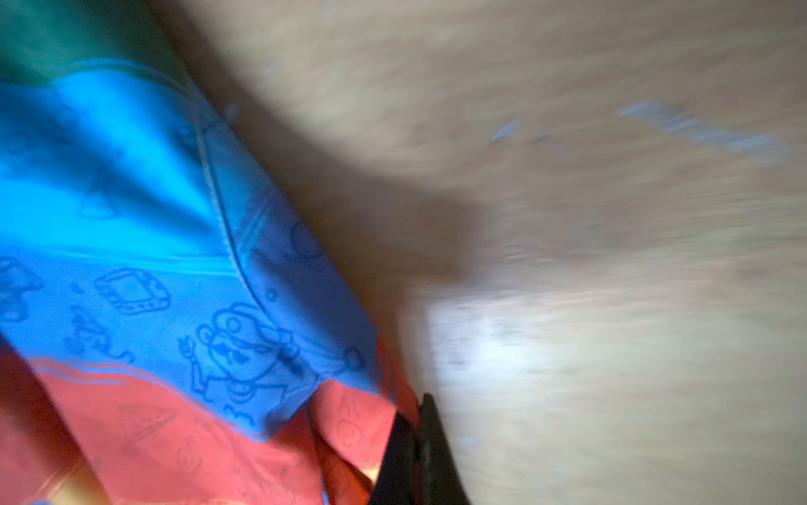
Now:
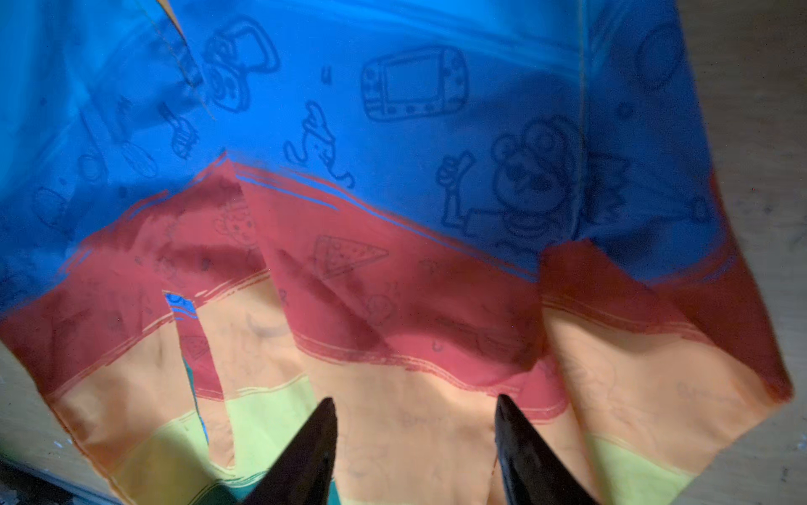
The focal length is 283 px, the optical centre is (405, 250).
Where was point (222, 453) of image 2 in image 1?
out of view
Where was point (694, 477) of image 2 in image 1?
out of view
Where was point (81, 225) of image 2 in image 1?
out of view
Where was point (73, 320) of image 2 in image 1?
out of view
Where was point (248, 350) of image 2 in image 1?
out of view
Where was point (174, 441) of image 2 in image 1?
out of view
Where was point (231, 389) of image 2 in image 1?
out of view
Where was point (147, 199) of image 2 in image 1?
out of view
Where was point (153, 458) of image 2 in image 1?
out of view
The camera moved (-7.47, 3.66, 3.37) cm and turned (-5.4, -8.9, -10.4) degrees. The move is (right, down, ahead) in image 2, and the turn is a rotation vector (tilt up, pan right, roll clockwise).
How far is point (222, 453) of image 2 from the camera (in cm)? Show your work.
Same point in image 1: out of view, so can't triangulate
Depth ≈ 19.5 cm
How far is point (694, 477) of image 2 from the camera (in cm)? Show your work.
Same point in image 1: out of view, so can't triangulate
Depth ≈ 12.2 cm
